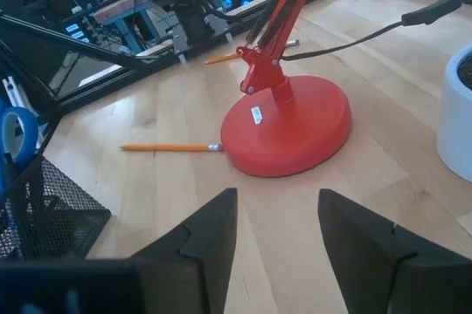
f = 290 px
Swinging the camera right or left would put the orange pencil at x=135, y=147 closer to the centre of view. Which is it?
Left
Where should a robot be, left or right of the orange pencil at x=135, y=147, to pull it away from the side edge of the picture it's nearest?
Right
